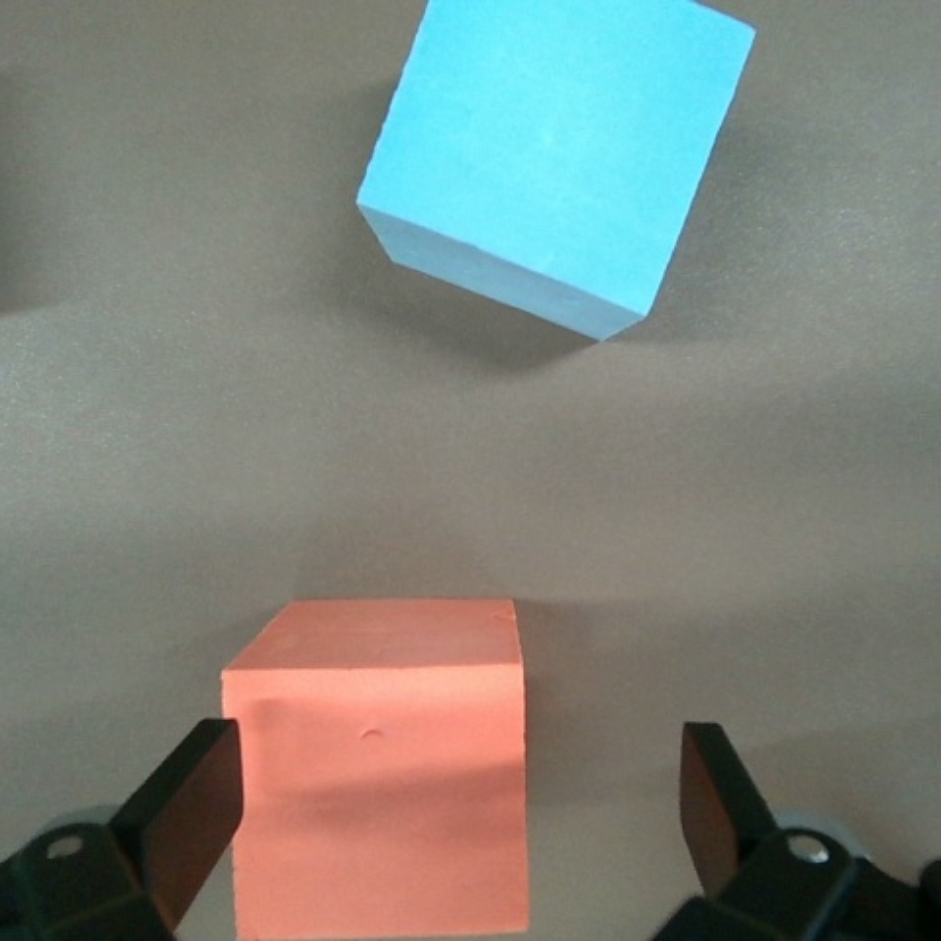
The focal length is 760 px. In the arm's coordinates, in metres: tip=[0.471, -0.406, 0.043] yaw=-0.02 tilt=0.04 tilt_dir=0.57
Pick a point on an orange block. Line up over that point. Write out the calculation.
Orange block: pixel (383, 773)
Going straight down, the gripper lands at: (460, 766)
Offset right in the image ≈ -0.015 m
Offset up in the image ≈ 0.002 m
Image right, in the arm's axes = (cos(yaw), sin(yaw)) = (cos(-0.02), sin(-0.02)) = (1.000, -0.020)
Image up, in the arm's axes = (-sin(yaw), cos(yaw)) = (0.020, 1.000)
Move = offset right * image right + offset up * image up = -0.015 * (1.000, -0.020) + 0.002 * (0.020, 1.000) = (-0.015, 0.002) m
New position = tip + move = (0.471, -0.406) + (-0.015, 0.002) = (0.456, -0.404) m
Length of the move = sqrt((-0.015)^2 + 0.002^2) = 0.015 m
Lined up before the move (within 0.02 m)? 0.015 < 0.02, so yes
